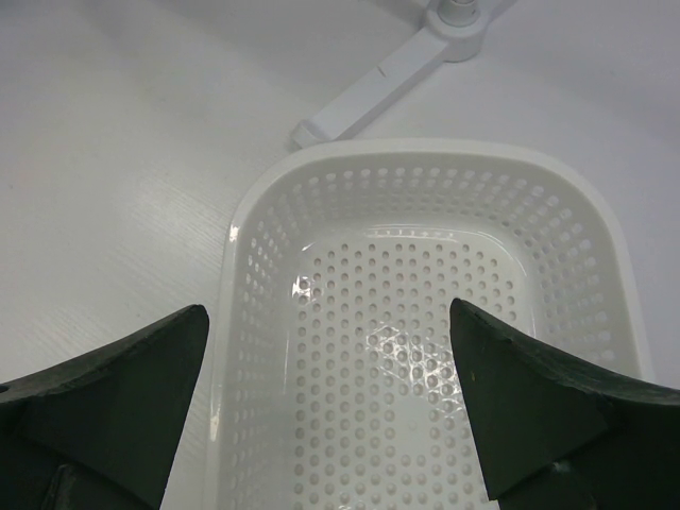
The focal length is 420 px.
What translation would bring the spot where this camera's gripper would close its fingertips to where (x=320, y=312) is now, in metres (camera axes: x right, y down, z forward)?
(-0.011, 0.022, 0.166)

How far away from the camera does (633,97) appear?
0.38 metres

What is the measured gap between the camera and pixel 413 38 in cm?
36.7

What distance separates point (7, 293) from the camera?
12.69 inches

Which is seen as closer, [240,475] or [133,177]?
[240,475]

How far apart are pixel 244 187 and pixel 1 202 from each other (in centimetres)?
20.0

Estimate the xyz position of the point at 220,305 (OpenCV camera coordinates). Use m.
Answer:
(-0.069, 0.027, 0.236)

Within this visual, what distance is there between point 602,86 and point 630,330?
0.26 metres

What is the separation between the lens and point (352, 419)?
29.6 centimetres

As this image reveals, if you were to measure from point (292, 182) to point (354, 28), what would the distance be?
21.2cm

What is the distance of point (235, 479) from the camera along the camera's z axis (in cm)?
23.1

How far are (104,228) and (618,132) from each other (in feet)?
1.46

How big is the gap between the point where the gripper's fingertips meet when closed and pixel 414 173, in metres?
0.16

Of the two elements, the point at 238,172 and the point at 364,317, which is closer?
the point at 364,317

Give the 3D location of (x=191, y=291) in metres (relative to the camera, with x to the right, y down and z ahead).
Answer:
(-0.117, 0.026, 0.324)

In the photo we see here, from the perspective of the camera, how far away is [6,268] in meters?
0.33

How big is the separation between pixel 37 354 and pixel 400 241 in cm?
28.7

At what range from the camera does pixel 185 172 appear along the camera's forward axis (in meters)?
0.35

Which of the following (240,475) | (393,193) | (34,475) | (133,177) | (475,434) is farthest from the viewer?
(133,177)

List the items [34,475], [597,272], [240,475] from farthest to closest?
[597,272]
[240,475]
[34,475]

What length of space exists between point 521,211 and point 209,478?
260 millimetres

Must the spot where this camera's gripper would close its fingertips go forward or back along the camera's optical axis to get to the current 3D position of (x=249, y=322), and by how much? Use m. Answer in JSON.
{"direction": "forward", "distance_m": 0.110}

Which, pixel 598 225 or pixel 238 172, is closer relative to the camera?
pixel 598 225

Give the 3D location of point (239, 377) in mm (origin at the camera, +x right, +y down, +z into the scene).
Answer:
(-60, 69, 243)

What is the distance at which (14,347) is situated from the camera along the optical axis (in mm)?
312

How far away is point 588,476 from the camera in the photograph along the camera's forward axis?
6.7cm

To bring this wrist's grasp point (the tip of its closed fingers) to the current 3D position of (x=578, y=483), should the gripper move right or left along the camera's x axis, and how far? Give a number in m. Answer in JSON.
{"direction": "right", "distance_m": 0.045}
